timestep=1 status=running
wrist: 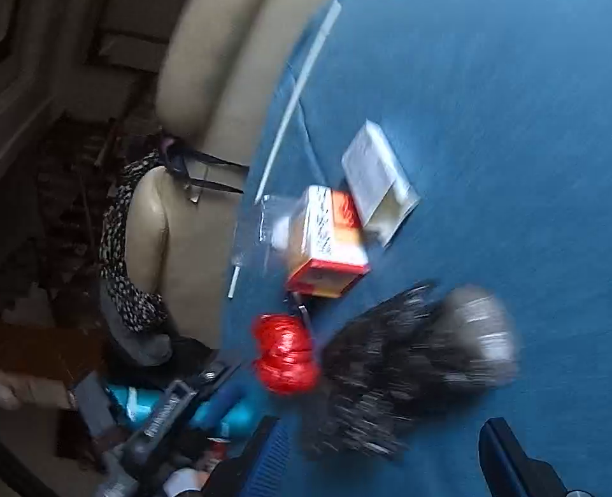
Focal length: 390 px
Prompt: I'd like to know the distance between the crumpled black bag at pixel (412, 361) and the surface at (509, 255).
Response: About 8.3 cm apart.

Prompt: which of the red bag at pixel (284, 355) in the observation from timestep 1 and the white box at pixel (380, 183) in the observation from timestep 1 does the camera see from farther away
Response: The red bag, I'd say.

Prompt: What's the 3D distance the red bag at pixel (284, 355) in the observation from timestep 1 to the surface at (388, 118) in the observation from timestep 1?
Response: I'd say 24.0 cm.

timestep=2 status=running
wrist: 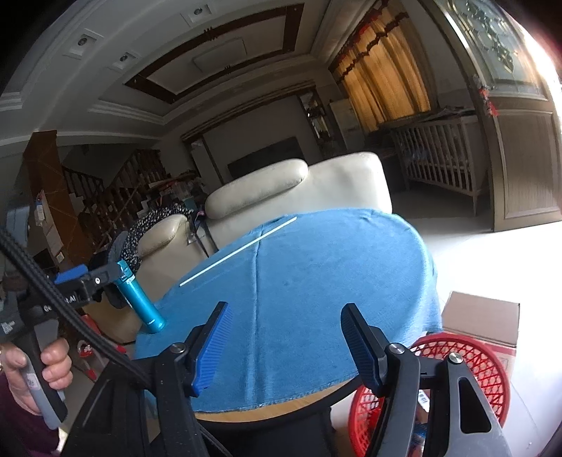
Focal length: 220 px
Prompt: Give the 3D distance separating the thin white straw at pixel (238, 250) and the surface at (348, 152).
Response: roughly 415.4 cm

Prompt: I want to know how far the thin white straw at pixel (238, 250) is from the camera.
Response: Roughly 84.9 cm from the viewpoint.

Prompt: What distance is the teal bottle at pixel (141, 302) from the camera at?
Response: About 48.4 cm from the camera.

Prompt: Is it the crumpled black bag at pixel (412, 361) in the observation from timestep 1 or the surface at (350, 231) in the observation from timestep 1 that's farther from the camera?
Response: The surface at (350, 231) in the observation from timestep 1 lies farther out.

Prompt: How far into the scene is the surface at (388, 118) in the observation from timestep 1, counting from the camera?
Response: The depth is 34.9 cm.

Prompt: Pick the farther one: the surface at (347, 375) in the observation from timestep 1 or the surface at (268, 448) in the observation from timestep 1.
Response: Looks like the surface at (347, 375) in the observation from timestep 1.

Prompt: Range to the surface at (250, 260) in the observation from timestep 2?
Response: I'd estimate 71.4 cm.

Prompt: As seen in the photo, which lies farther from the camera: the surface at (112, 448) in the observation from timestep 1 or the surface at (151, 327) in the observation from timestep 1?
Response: I think the surface at (151, 327) in the observation from timestep 1.

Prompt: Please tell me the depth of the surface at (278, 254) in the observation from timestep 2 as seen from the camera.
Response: Its depth is about 66.6 cm.

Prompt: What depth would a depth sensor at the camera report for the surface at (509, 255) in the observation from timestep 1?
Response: 19.4 cm, roughly.

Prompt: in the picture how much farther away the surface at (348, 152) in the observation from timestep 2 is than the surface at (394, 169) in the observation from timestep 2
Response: Approximately 178.1 cm.

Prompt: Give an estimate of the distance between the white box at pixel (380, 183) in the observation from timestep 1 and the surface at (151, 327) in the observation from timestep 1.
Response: Around 97.5 cm.

